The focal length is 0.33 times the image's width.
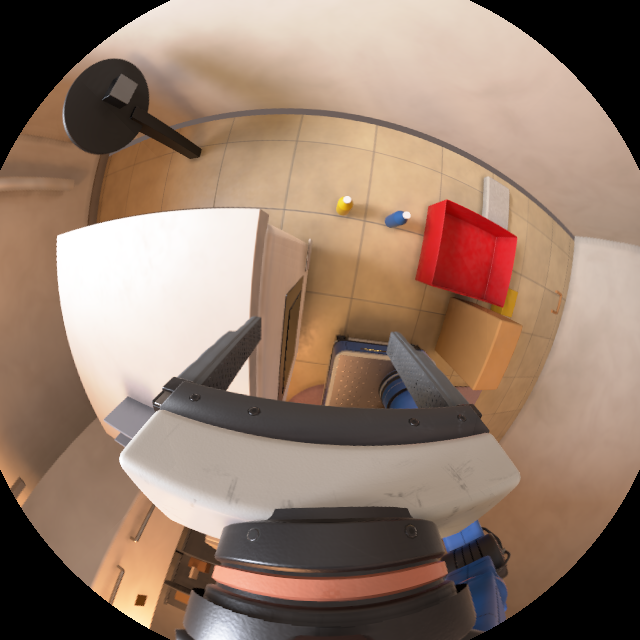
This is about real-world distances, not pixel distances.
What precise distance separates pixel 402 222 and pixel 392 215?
0.220 ft

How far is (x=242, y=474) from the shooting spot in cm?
4.2

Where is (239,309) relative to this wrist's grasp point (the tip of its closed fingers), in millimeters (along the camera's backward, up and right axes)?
(-38, 28, -104)

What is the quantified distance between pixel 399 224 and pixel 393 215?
5.0 centimetres

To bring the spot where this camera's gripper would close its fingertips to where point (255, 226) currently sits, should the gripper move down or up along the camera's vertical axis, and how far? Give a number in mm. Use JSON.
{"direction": "up", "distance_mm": 120}

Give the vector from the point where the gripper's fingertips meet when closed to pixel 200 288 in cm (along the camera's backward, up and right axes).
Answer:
(-3.0, 5.5, -15.7)

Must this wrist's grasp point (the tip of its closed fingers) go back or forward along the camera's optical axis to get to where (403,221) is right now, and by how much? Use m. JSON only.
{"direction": "forward", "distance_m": 0.619}

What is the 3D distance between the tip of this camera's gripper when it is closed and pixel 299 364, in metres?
1.095

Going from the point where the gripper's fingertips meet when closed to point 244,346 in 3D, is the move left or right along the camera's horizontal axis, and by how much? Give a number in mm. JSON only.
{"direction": "left", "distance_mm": 65}

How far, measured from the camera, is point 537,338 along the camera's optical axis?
1.192 meters

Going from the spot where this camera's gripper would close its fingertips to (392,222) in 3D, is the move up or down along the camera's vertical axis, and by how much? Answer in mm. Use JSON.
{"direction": "up", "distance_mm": 476}

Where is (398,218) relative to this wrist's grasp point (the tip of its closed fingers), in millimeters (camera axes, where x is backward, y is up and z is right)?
(-619, 466, 342)

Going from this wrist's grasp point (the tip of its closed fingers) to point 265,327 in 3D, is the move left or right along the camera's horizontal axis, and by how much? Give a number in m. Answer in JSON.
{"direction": "left", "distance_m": 0.085}

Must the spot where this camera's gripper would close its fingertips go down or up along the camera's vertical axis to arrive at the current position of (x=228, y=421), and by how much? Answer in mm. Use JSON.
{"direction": "down", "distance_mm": 18}

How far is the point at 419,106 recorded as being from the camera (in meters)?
0.577

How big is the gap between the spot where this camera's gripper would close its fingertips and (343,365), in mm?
778

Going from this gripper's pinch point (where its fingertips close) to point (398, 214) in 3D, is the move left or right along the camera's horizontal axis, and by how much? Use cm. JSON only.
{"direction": "right", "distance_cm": 34.2}

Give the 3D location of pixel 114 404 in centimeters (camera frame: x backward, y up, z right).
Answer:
(-32.8, -21.4, -52.1)

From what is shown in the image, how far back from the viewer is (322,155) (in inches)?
35.03

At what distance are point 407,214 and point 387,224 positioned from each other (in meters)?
0.211
